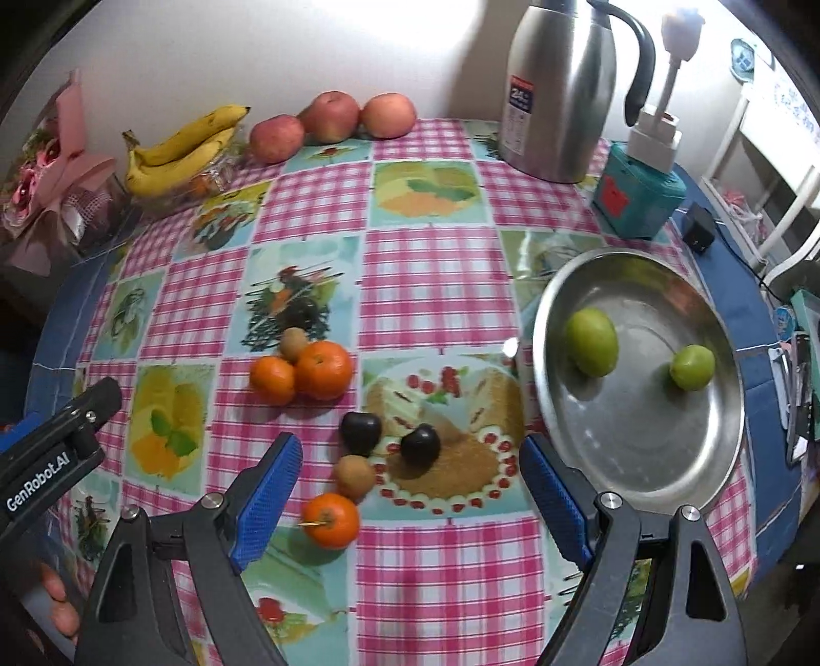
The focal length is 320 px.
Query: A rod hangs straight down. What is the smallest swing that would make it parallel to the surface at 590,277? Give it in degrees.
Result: about 37 degrees
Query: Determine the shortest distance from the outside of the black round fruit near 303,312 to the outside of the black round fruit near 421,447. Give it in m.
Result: about 0.112 metres
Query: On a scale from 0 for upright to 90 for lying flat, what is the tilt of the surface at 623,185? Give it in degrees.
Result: about 5 degrees
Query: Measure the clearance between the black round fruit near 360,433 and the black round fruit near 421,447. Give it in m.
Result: about 0.013 metres
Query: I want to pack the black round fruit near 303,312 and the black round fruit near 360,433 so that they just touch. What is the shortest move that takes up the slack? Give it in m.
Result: about 0.080 metres
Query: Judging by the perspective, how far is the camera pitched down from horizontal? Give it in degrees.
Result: about 64 degrees
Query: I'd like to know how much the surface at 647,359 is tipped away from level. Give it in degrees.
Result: about 1 degree
